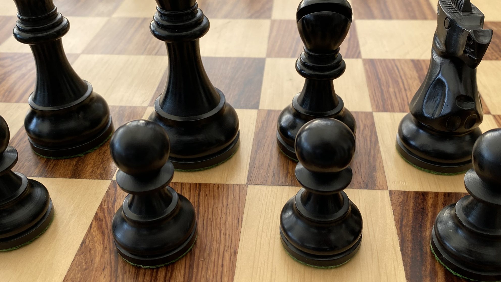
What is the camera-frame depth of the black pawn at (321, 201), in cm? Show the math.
Opposite edges: (321, 118), (320, 267)
Physical size across the view ≈ 4.9 cm
Apparent size = √((321 − 320)² + (267 − 118)²) = 149 px
Focal length ≈ 480 px
Distance = focal length × physical size ÷ apparent size = 480 × 4.9 ÷ 149 = 15.8 cm
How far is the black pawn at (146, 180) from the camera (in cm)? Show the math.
Opposite edges: (139, 119), (159, 265)
Physical size across the view ≈ 4.9 cm
Apparent size = √((159 − 139)² + (265 − 119)²) = 147 px
Distance = focal length × physical size ÷ apparent size = 480 × 4.9 ÷ 147 = 16.0 cm
